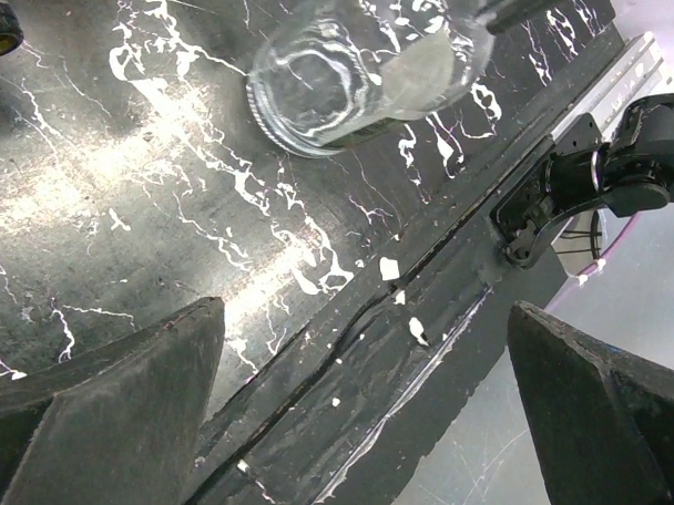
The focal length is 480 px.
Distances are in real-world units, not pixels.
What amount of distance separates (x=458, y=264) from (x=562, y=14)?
324 mm

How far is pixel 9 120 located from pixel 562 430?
31.0 cm

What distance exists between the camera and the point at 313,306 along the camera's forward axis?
1.162 ft

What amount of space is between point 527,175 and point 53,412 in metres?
0.469

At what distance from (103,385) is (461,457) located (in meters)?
0.387

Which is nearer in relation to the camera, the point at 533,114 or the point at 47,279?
the point at 47,279

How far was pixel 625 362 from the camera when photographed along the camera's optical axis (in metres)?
0.090

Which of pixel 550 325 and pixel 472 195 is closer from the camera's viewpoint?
pixel 550 325

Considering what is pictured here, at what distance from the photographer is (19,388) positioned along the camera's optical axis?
85 mm

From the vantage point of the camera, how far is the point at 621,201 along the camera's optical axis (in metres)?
0.395

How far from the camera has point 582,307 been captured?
0.498 m

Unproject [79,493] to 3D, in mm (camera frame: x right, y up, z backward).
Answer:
(-41, -39, -80)

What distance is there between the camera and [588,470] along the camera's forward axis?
3.57 inches

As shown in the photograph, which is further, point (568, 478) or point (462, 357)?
point (462, 357)

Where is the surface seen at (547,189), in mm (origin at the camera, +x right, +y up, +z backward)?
(208, 62, -458)

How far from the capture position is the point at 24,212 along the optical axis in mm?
277

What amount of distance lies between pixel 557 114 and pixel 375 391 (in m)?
0.357

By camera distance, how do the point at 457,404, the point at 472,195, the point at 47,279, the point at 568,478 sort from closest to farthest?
the point at 568,478, the point at 47,279, the point at 457,404, the point at 472,195

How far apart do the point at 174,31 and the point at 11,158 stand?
127 mm

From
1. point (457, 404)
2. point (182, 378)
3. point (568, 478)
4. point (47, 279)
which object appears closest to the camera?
point (568, 478)

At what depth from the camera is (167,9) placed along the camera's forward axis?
1.047 ft

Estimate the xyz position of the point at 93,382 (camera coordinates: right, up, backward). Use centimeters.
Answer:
(-4.2, -2.3, -8.6)

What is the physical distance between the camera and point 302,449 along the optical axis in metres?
0.345
